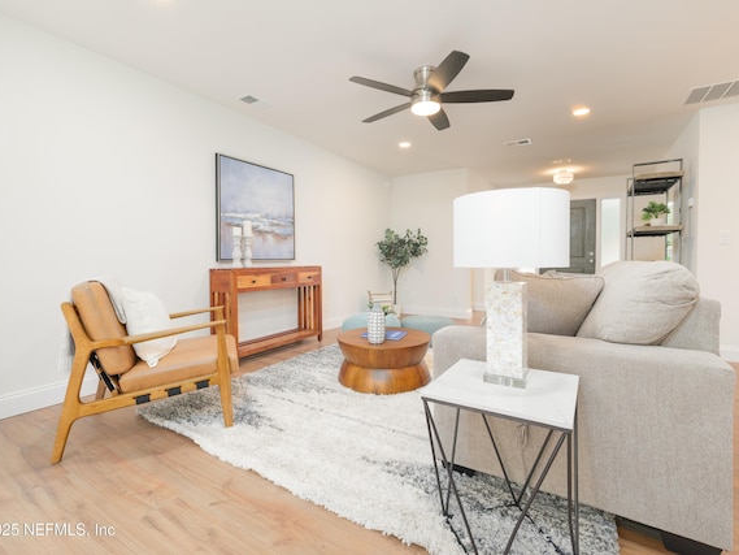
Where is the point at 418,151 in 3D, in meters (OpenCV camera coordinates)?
(0.70, -1.75, 4.70)

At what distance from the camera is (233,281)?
123 inches

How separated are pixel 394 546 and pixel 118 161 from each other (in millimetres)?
3139

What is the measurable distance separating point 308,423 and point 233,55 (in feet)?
8.68

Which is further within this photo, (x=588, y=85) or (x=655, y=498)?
(x=588, y=85)

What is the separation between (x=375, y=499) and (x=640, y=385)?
104 centimetres

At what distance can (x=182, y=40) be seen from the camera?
7.99ft

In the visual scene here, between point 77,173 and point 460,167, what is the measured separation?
475 centimetres

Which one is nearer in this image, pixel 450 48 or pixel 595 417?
pixel 595 417

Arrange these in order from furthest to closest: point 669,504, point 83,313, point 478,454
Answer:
point 83,313
point 478,454
point 669,504

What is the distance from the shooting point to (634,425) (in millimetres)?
1051

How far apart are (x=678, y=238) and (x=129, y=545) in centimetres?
555

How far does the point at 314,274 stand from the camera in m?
4.11

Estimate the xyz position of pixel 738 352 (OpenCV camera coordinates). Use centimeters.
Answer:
(359, 73, 311)

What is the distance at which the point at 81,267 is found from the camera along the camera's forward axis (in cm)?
256

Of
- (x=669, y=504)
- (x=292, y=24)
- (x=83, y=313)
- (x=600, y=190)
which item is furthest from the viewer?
(x=600, y=190)

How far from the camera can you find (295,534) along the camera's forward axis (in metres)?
1.22

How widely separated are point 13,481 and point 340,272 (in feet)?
12.5

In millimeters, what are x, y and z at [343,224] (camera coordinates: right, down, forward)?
(-369, -796, 5110)

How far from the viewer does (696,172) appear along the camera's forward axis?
3326 millimetres

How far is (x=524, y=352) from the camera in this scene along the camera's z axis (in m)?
1.17

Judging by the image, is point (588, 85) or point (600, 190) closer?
point (588, 85)

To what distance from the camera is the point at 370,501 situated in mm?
1340
